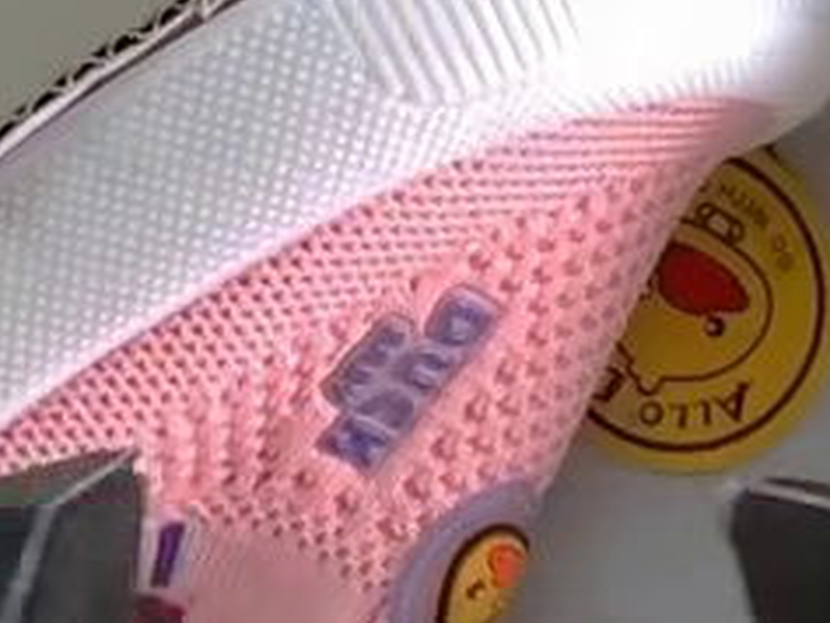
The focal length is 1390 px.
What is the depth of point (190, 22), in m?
0.109
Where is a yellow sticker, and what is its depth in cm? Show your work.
Position in the image: (730, 323)
Endpoints: (666, 467), (801, 198)
Span in pixels = sqrt((801 - 666)^2 + (467 - 198)^2) = 301 px
Actual span: about 4.1 cm
Distance = focal length * actual span / span in pixels = 1390 * 4.1 / 301 = 18.9 cm
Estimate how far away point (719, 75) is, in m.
0.120
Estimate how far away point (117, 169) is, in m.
0.108
